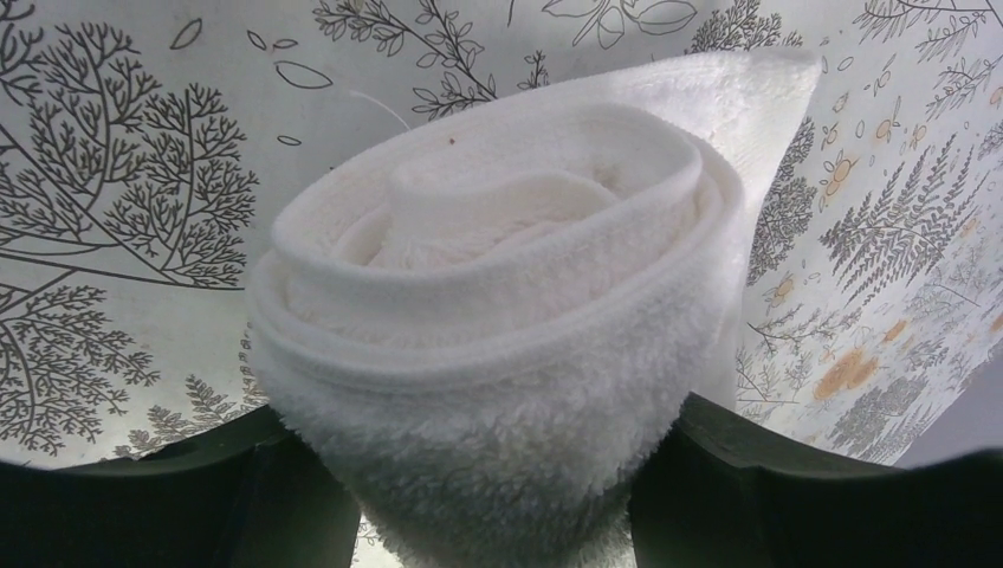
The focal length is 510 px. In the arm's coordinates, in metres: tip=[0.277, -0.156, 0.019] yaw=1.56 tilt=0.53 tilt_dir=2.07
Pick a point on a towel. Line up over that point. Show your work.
Towel: pixel (499, 275)
Spot straight below the gripper: (495, 355)
Offset right in the image: about -0.015 m
Offset up in the image: about 0.053 m
Image right, in the arm's axes = (cos(yaw), sin(yaw)) = (cos(1.56), sin(1.56)) = (0.011, 1.000)
Image up, in the arm's axes = (-sin(yaw), cos(yaw)) = (-1.000, 0.011)
Move = offset right * image right + offset up * image up = -0.015 * (0.011, 1.000) + 0.053 * (-1.000, 0.011) = (-0.053, -0.014) m
New position = tip + move = (0.277, -0.156) + (-0.053, -0.014) = (0.224, -0.170) m
Distance to move = sqrt((-0.053)^2 + (-0.014)^2) = 0.055 m
Already lined up (within 0.02 m)? 0.055 >= 0.02, so no
